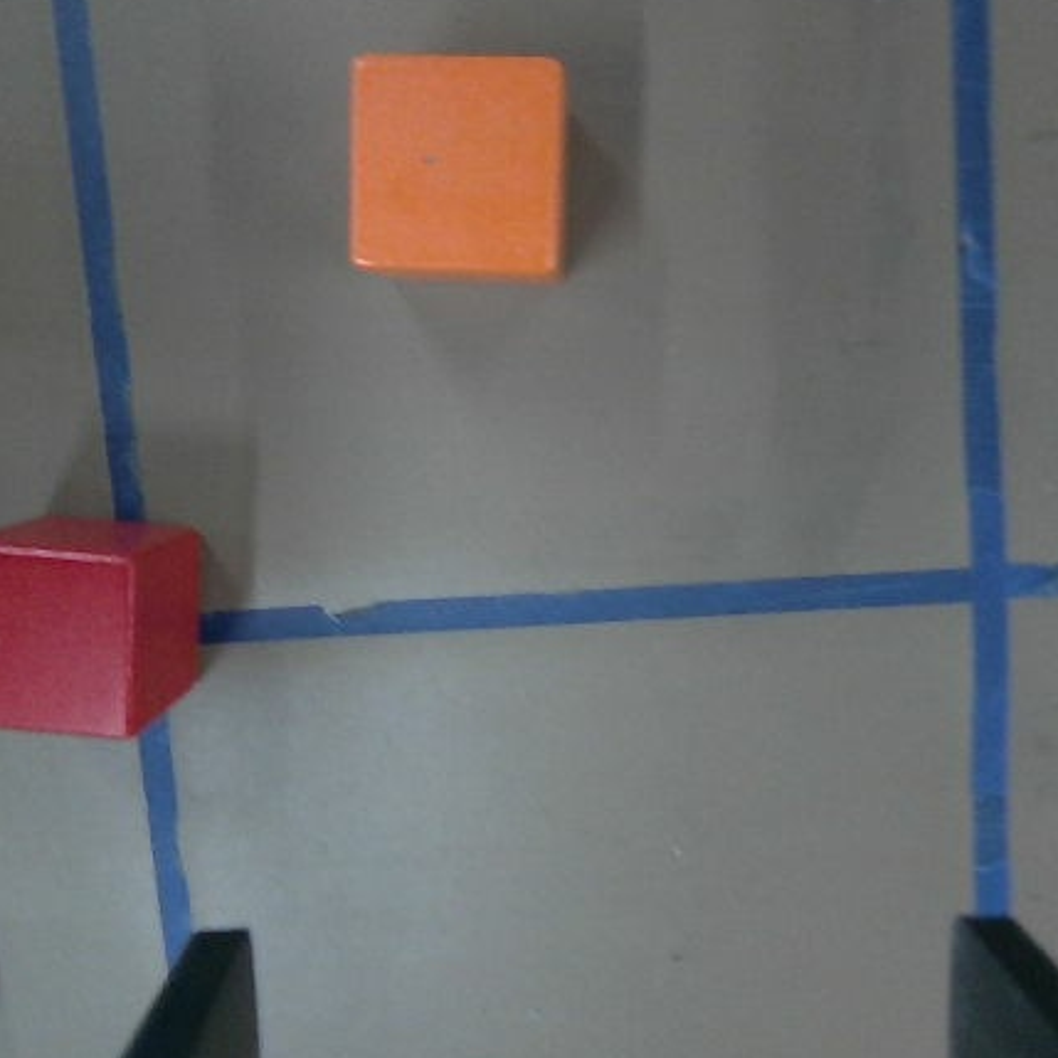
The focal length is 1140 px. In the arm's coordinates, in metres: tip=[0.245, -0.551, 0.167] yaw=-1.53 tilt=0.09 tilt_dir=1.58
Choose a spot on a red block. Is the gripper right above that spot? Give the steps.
Red block: pixel (75, 610)
Spot straight below the gripper: (606, 679)
Offset right in the image ≈ -0.134 m
Offset up in the image ≈ 0.029 m
Image right, in the arm's axes = (cos(yaw), sin(yaw)) = (cos(-1.53), sin(-1.53)) = (0.041, -0.999)
Image up, in the arm's axes = (-sin(yaw), cos(yaw)) = (0.999, 0.041)
Move = offset right * image right + offset up * image up = -0.134 * (0.041, -0.999) + 0.029 * (0.999, 0.041) = (0.023, 0.135) m
Target = tip + move = (0.245, -0.551) + (0.023, 0.135) = (0.268, -0.416) m
Length of the move = sqrt(0.023^2 + 0.135^2) = 0.137 m
Lined up (within 0.02 m)? 0.137 >= 0.02, so no
